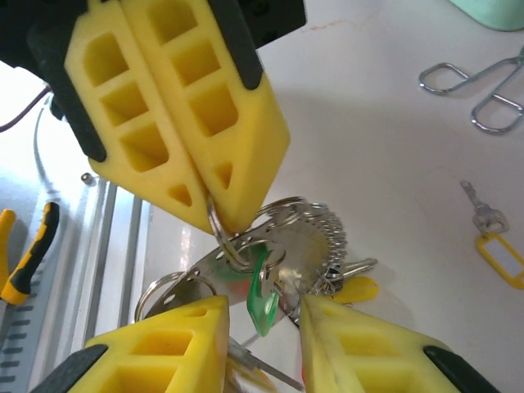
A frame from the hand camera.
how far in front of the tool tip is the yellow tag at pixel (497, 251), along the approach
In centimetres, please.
Roughly 14.0 cm
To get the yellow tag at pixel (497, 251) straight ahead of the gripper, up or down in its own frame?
Down
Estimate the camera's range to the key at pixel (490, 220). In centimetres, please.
Roughly 26.8 cm
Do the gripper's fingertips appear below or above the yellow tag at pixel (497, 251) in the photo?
Below
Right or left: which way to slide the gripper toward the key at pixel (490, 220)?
Right
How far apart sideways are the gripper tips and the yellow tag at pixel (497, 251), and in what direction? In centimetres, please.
Right 18.6 cm
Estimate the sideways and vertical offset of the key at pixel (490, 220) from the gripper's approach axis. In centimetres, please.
Right 19.0 cm, down 6.6 cm
